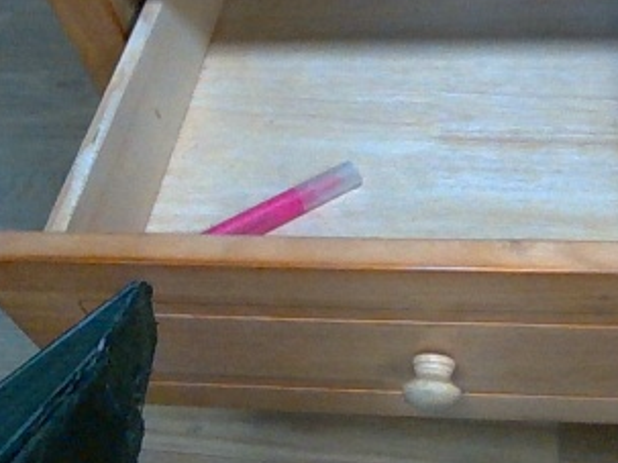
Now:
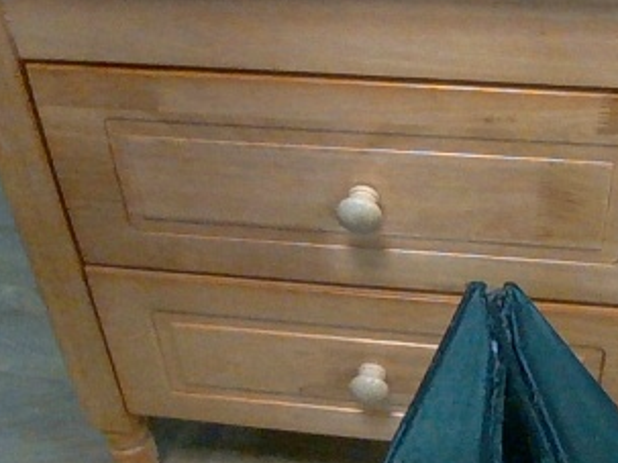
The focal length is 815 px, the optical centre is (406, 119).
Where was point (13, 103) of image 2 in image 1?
[94, 9]
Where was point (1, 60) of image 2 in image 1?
out of view
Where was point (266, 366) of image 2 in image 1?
hidden
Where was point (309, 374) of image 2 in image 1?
hidden
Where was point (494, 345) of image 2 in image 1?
on the gripper
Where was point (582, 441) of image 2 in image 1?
on the gripper
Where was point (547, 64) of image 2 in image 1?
out of view
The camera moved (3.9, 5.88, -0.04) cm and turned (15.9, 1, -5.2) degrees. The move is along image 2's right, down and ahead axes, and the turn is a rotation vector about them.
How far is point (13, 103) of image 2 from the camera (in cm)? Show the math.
In image 1: (94, 9)
Lens distortion: small
With the camera's turn undone = (94, 9) rotated by (-15.9, -1, 5.2) degrees = (80, 208)
Parallax in y = 208 − 103 = 105 px
Pixels from centre = 208 − 119 = 89 px
Depth = (focal length × move down − pixels from centre × move ahead) ÷ parallax = (815 × 5.88 − 89 × (-0.04)) ÷ 105 = (4792.2 − (-3.56)) ÷ 105 = 4795.76 ÷ 105 = 45.7 cm
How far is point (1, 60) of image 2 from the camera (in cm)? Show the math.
In image 1: out of view, so can't triangulate
Depth ≈ 44.9 cm
